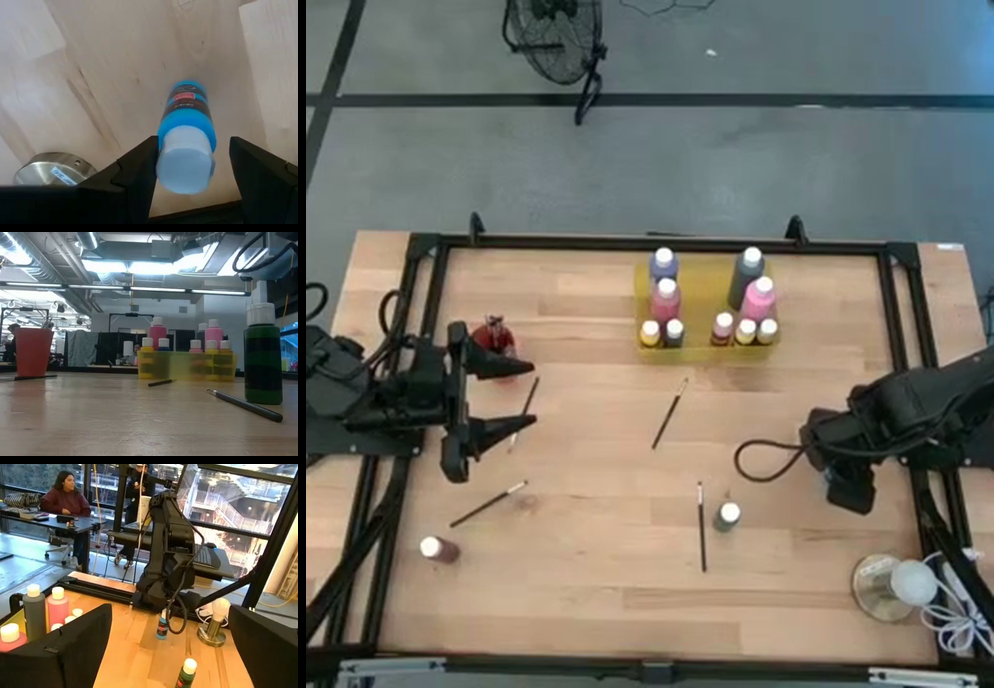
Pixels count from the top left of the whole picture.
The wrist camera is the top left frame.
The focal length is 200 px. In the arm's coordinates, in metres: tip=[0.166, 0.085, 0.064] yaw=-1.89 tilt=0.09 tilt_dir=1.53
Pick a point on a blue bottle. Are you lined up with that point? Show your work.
Blue bottle: pixel (186, 121)
Spot straight below the gripper: (197, 145)
Gap right in the image ≈ -0.006 m
Gap up in the image ≈ 0.013 m
Image right, in the arm's axes = (cos(yaw), sin(yaw)) = (cos(-1.89), sin(-1.89)) = (-0.314, -0.949)
Image up, in the arm's axes = (-sin(yaw), cos(yaw)) = (0.949, -0.314)
Move = gap right * image right + gap up * image up = -0.006 * (-0.314, -0.949) + 0.013 * (0.949, -0.314) = (0.014, 0.002) m
New position = tip + move = (0.166, 0.085) + (0.014, 0.002) = (0.180, 0.087) m
Distance to move = sqrt(0.014^2 + 0.002^2) = 0.014 m
Lined up (within 0.02 m)? 0.014 < 0.02, so yes
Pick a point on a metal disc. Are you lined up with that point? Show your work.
Metal disc: pixel (51, 171)
Spot straight below the gripper: (197, 145)
Gap right in the image ≈ -0.148 m
Gap up in the image ≈ -0.077 m
Image right, in the arm's axes = (cos(yaw), sin(yaw)) = (cos(-1.89), sin(-1.89)) = (-0.314, -0.949)
Image up, in the arm's axes = (-sin(yaw), cos(yaw)) = (0.949, -0.314)
Move = gap right * image right + gap up * image up = -0.148 * (-0.314, -0.949) + (-0.077) * (0.949, -0.314) = (-0.027, 0.165) m
New position = tip + move = (0.166, 0.085) + (-0.027, 0.165) = (0.139, 0.250) m
Distance to move = sqrt((-0.027)^2 + 0.165^2) = 0.167 m
Lined up (within 0.02 m)? 0.167 >= 0.02, so no
